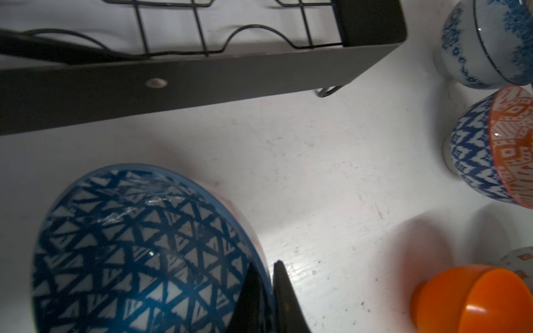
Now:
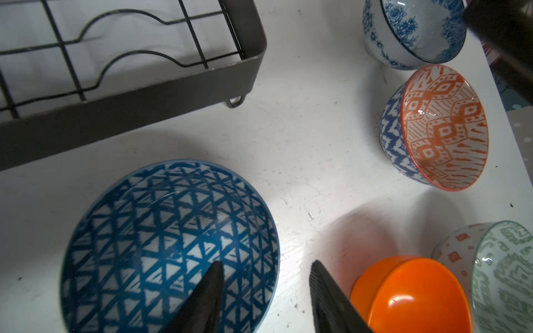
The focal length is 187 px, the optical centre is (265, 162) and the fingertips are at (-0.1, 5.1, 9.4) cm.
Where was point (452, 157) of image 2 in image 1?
[515, 178]
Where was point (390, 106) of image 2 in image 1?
[470, 118]
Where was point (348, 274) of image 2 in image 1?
[410, 279]
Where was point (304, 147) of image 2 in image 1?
[379, 146]
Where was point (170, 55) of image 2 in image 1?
[285, 35]
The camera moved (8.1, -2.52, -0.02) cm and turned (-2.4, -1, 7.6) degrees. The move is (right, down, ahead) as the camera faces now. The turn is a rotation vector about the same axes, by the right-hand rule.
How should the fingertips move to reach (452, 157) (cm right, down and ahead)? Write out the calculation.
Same point in image 1: (515, 178)
Lens distortion: small
Without the rotation = (515, 178) rotated by (2.4, 1, -7.6) degrees = (524, 136)
Disparity in x = 524 − 452 = 72 px
Pixels from centre = 524 − 265 = 259 px
Depth = (focal length × move right − pixels from centre × move ahead) / disparity = (187 × 8.1 − 259 × (-0.02)) / 72 = (1514.7 − (-5.18)) / 72 = 1519.88 / 72 = 21.1 cm
Right of the camera = (x − centre x) × depth / focal length = (452 − 265) × 21.1 / 187 = 21.1 cm
Down from the camera = (y − centre y) × depth / focal length = (157 − 162) × 21.1 / 187 = -0.6 cm
From the fingertips = (right, down, depth) − fingertips = (21.1, -0.6, 21.1) − (-0.1, 5.1, 9.4) = (21.2, -5.7, 11.7) cm
Is that point where the fingertips would close? no
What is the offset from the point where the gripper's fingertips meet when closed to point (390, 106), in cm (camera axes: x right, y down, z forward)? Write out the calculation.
Same point in image 1: (470, 118)
Lens distortion: small
Without the rotation = (470, 118) rotated by (2.4, 1, -7.6) degrees = (472, 81)
Disparity in x = 472 − 390 = 82 px
Pixels from centre = 472 − 265 = 207 px
Depth = (focal length × move right − pixels from centre × move ahead) / disparity = (187 × 8.1 − 207 × (-0.02)) / 82 = (1514.7 − (-4.14)) / 82 = 1518.84 / 82 = 18.5 cm
Right of the camera ≈ 12.4 cm
Down from the camera ≈ -5.1 cm
From the fingertips = (right, down, depth) − fingertips = (12.4, -5.1, 18.5) − (-0.1, 5.1, 9.4) = (12.5, -10.2, 9.1) cm
Is that point where the fingertips would close? no
